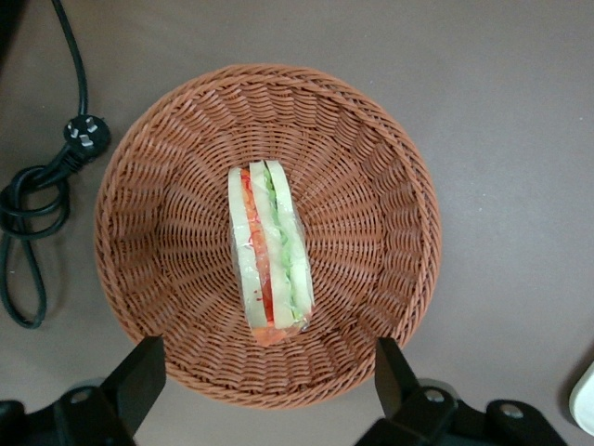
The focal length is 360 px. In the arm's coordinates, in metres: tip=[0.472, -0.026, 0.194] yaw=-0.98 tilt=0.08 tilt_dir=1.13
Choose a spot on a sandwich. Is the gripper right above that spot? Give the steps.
Sandwich: pixel (270, 256)
Spot straight below the gripper: (284, 297)
Offset right in the picture ≈ -0.010 m
Offset up in the picture ≈ 0.024 m
Picture right, in the arm's axes = (cos(yaw), sin(yaw)) = (cos(-0.98), sin(-0.98)) = (0.557, -0.830)
Picture up, in the arm's axes = (-sin(yaw), cos(yaw)) = (0.830, 0.557)
Move = offset right * picture right + offset up * picture up = -0.010 * (0.557, -0.830) + 0.024 * (0.830, 0.557) = (0.014, 0.022) m
Goal = tip + move = (0.472, -0.026) + (0.014, 0.022) = (0.486, -0.004) m
Length of the move = sqrt(0.014^2 + 0.022^2) = 0.026 m
Lined up (within 0.02 m)? 0.026 >= 0.02, so no
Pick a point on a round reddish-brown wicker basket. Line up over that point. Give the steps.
Round reddish-brown wicker basket: pixel (371, 167)
Spot straight below the gripper: (284, 297)
Offset right in the picture ≈ 0.071 m
Offset up in the picture ≈ 0.090 m
Picture right, in the arm's axes = (cos(yaw), sin(yaw)) = (cos(-0.98), sin(-0.98)) = (0.557, -0.830)
Picture up, in the arm's axes = (-sin(yaw), cos(yaw)) = (0.830, 0.557)
Move = offset right * picture right + offset up * picture up = 0.071 * (0.557, -0.830) + 0.090 * (0.830, 0.557) = (0.114, -0.009) m
Goal = tip + move = (0.472, -0.026) + (0.114, -0.009) = (0.586, -0.035) m
Length of the move = sqrt(0.114^2 + (-0.009)^2) = 0.114 m
Lined up before the move (within 0.02 m)? 0.114 >= 0.02, so no
